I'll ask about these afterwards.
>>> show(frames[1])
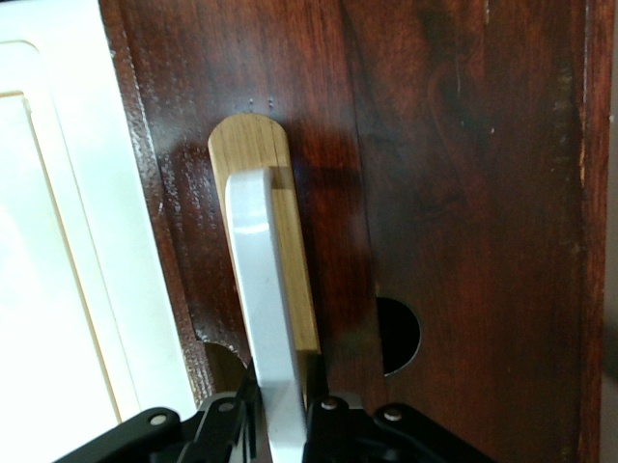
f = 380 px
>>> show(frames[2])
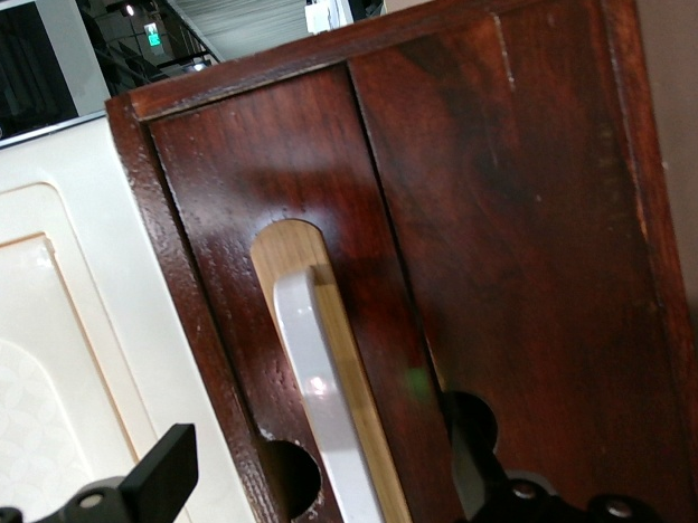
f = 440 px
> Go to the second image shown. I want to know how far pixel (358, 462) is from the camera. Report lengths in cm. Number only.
16
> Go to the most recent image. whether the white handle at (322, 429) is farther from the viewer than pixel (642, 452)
Nope.
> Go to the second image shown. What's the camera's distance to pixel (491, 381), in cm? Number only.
19
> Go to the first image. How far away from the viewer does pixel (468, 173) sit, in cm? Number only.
17
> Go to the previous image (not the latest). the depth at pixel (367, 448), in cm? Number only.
10
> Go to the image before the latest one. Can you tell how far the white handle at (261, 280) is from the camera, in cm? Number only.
13
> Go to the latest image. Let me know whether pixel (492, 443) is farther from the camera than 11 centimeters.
Yep.
